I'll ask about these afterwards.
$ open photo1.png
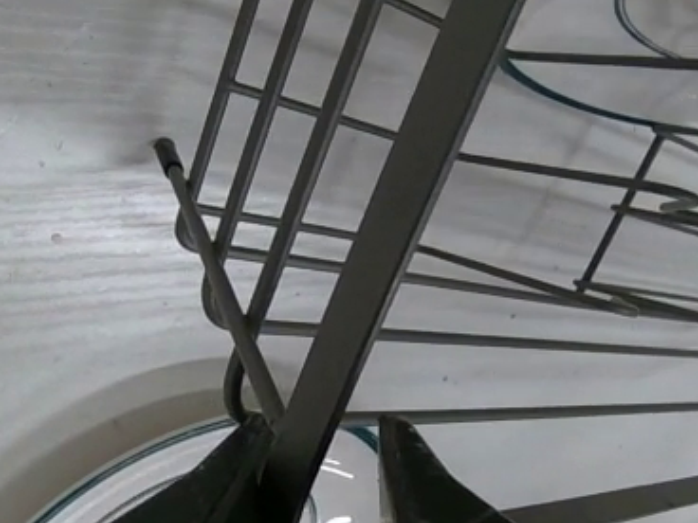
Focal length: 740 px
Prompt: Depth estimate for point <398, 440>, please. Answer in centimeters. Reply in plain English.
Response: Maybe 12.0 centimeters.

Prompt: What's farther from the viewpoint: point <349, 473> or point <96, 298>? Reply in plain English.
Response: My answer is point <349, 473>.

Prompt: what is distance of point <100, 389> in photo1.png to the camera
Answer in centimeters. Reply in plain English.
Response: Depth: 21.9 centimeters.

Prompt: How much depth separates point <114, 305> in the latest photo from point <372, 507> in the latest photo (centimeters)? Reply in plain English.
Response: About 10.6 centimeters.

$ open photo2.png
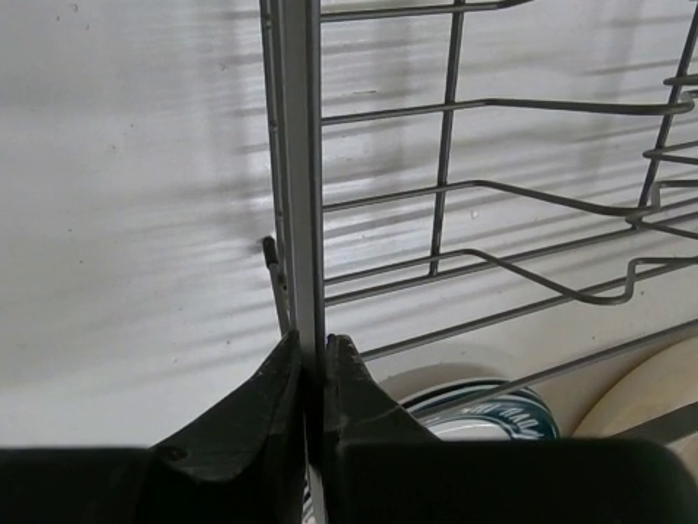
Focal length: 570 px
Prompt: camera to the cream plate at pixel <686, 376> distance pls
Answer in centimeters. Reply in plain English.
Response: Roughly 38.9 centimeters from the viewpoint.

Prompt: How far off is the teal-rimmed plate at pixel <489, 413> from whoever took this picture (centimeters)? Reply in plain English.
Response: The depth is 30.9 centimeters.

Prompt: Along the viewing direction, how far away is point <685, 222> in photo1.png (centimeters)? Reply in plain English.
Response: 35.7 centimeters or so.

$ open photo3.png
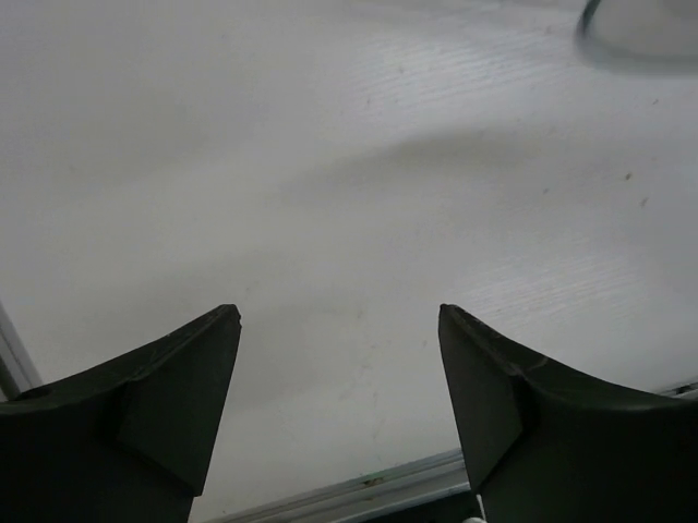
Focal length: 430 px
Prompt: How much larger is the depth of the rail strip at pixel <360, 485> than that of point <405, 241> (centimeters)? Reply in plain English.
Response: Around 5.6 centimeters deeper.

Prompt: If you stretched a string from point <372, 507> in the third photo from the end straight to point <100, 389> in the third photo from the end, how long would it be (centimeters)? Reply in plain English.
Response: Around 14.6 centimeters.

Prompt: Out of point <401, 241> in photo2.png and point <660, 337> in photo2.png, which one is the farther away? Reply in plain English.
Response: That's point <660, 337> in photo2.png.

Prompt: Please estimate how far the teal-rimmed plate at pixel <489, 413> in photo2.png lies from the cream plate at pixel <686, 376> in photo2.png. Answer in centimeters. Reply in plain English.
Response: Approximately 17.4 centimeters.

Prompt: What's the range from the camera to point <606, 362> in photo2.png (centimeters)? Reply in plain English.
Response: Point <606, 362> in photo2.png sits about 36.7 centimeters away.

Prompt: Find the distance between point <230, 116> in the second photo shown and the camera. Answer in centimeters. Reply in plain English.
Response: 19.2 centimeters from the camera.

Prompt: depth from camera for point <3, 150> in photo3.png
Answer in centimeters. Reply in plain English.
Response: 32.1 centimeters.

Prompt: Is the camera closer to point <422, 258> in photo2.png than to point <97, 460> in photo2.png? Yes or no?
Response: no

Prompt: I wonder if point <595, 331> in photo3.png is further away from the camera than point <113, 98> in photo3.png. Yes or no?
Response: yes

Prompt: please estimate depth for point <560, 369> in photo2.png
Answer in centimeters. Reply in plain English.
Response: I'd estimate 34.4 centimeters.

